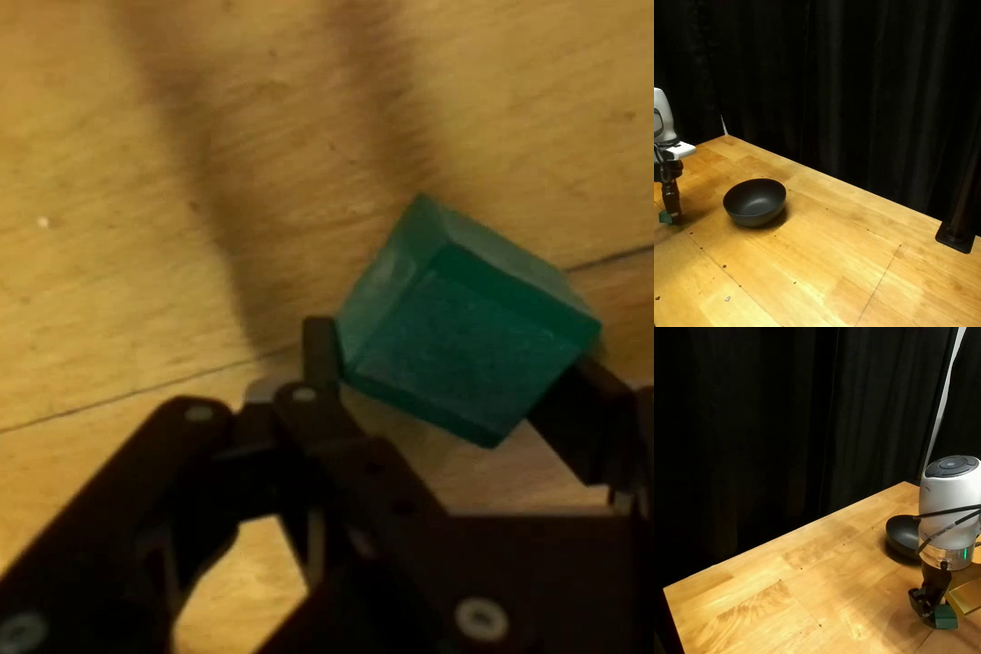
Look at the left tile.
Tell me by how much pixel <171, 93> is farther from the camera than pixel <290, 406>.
Roughly 47 millimetres

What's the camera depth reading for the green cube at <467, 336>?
Roughly 139 millimetres

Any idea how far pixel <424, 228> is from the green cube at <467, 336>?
Roughly 26 millimetres

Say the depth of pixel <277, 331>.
Roughly 183 millimetres

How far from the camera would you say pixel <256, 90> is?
Roughly 165 millimetres

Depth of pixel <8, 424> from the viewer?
Roughly 210 millimetres

